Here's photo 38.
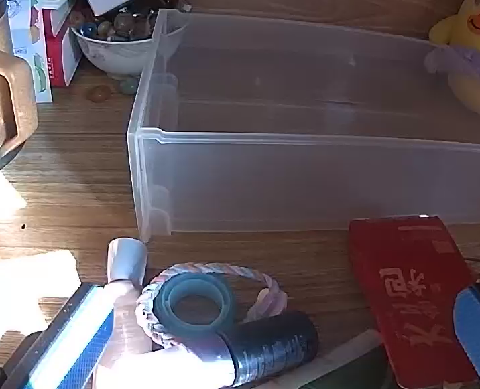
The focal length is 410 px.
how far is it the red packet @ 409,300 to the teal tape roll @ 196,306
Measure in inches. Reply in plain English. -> Taking depth into account, the red packet @ 409,300 and the teal tape roll @ 196,306 are 4.2 inches apart.
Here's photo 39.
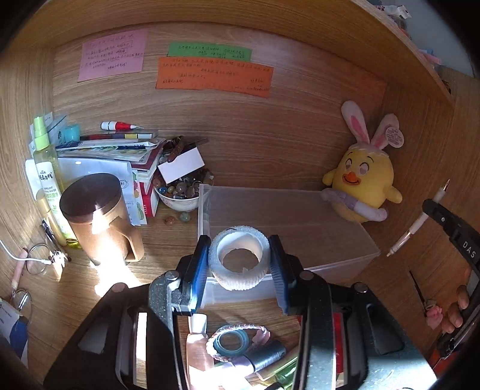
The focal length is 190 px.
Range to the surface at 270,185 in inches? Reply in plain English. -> From where the picture was taken, the surface at 270,185 is about 17.0 inches away.
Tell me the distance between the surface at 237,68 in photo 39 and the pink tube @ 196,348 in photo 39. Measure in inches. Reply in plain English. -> The distance separating the surface at 237,68 in photo 39 and the pink tube @ 196,348 in photo 39 is roughly 16.2 inches.
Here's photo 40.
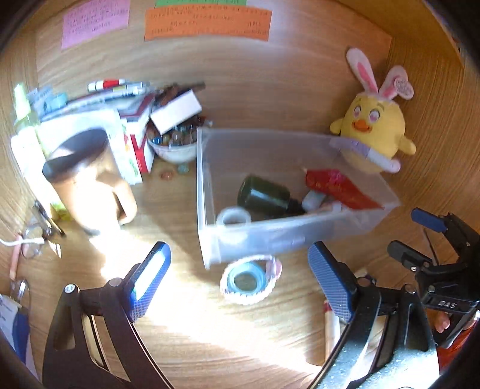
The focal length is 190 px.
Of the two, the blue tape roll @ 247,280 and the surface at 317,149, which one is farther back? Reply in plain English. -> From the camera's viewpoint, the farther of the blue tape roll @ 247,280 and the surface at 317,149 is the surface at 317,149.
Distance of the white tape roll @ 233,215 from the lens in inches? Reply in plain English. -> By my estimate, the white tape roll @ 233,215 is 8.0 inches from the camera.
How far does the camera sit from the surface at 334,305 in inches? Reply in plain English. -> The surface at 334,305 has a depth from the camera of 2.7 inches.
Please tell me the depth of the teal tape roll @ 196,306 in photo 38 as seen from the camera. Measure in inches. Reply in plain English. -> The camera sees the teal tape roll @ 196,306 in photo 38 at a depth of 8.2 inches.
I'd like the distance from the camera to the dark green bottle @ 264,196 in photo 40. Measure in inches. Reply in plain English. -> Measured from the camera, the dark green bottle @ 264,196 in photo 40 is 8.2 inches away.
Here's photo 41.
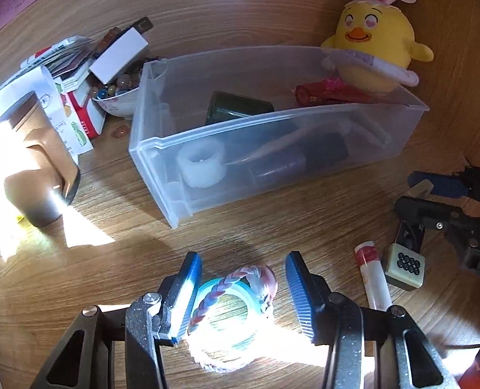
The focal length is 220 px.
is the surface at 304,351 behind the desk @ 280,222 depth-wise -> No.
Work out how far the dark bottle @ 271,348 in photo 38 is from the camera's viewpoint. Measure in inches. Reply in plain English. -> The range from the camera to the dark bottle @ 271,348 in photo 38 is 6.5 inches.
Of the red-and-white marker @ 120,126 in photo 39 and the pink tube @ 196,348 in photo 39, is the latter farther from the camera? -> No.
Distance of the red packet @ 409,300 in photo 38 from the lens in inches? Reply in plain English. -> The red packet @ 409,300 in photo 38 appears at a camera distance of 6.8 inches.
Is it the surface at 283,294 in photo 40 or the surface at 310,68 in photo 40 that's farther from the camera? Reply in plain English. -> Between the surface at 283,294 in photo 40 and the surface at 310,68 in photo 40, the object deeper in the scene is the surface at 310,68 in photo 40.
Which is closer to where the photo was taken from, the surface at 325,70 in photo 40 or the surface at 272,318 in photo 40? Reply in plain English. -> In the comparison between the surface at 325,70 in photo 40 and the surface at 272,318 in photo 40, the closer to the camera is the surface at 272,318 in photo 40.
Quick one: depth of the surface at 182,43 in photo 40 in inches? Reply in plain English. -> The camera sees the surface at 182,43 in photo 40 at a depth of 8.5 inches.
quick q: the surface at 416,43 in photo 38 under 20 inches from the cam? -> Yes.
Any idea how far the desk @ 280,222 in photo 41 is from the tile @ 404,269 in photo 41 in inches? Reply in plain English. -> In the real scene, the desk @ 280,222 in photo 41 and the tile @ 404,269 in photo 41 are separated by 4.0 inches, point to point.
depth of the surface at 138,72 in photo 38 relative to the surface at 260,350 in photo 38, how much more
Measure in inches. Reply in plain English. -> From the camera, the surface at 138,72 in photo 38 is more distant than the surface at 260,350 in photo 38 by 6.8 inches.
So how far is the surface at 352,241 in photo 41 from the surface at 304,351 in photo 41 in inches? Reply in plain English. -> Straight-line distance, the surface at 352,241 in photo 41 to the surface at 304,351 in photo 41: 3.4 inches.
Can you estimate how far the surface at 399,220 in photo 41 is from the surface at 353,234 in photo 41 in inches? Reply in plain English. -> The surface at 399,220 in photo 41 lies at a distance from the surface at 353,234 in photo 41 of about 2.1 inches.
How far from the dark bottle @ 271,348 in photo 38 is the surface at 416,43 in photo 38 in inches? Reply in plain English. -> The distance of the surface at 416,43 in photo 38 from the dark bottle @ 271,348 in photo 38 is about 11.5 inches.
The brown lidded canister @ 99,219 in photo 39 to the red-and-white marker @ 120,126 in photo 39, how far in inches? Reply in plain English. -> The Euclidean distance from the brown lidded canister @ 99,219 in photo 39 to the red-and-white marker @ 120,126 in photo 39 measures 8.0 inches.
